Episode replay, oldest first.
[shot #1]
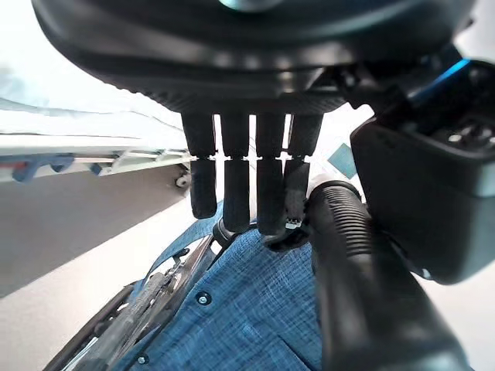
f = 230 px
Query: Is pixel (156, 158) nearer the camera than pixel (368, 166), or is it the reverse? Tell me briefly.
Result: Pixel (368, 166) is closest.
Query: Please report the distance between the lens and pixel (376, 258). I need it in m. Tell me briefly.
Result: Roughly 0.066 m from the viewpoint.
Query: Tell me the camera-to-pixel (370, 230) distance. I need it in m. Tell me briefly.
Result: The depth is 0.078 m.
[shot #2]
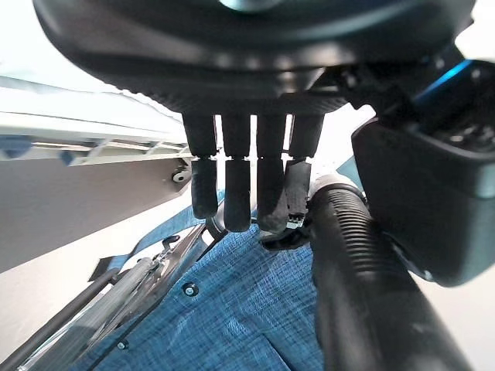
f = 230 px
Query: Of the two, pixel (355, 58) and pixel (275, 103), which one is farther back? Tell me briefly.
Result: My answer is pixel (275, 103).
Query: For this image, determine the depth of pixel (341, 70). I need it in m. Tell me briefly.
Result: I'd estimate 0.061 m.
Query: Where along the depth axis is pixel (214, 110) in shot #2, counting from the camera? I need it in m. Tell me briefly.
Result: Roughly 0.084 m.
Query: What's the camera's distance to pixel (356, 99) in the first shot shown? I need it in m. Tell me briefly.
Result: Close to 0.067 m.
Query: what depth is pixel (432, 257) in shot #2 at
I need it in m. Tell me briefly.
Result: Somewhere near 0.065 m.
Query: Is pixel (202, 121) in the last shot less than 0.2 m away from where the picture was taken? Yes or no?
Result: yes
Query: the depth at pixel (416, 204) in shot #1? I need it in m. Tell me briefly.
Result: I'd estimate 0.061 m.
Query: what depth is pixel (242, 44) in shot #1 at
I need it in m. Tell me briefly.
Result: Roughly 0.055 m from the viewpoint.
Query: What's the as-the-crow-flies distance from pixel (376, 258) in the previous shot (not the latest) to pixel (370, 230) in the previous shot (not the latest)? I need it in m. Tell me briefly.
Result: Best guess: 0.014 m.
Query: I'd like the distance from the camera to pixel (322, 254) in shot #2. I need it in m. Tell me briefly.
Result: Depth: 0.079 m.
